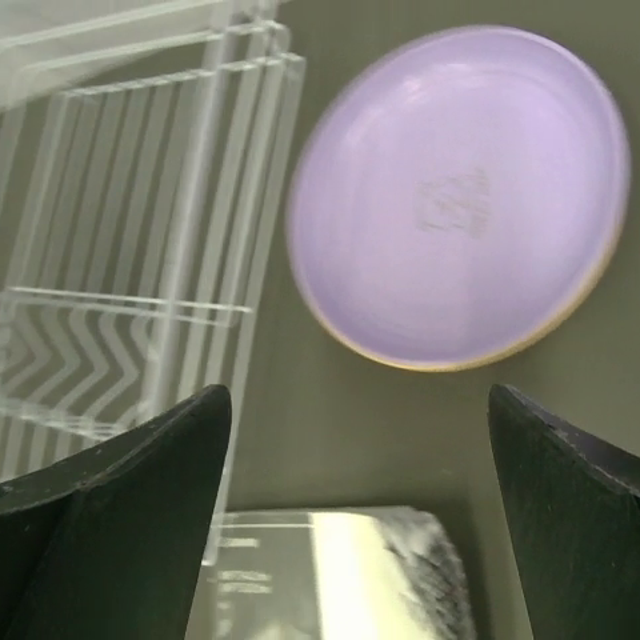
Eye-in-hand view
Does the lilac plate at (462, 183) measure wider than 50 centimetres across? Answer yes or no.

No.

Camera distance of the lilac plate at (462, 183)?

~32.6 centimetres.

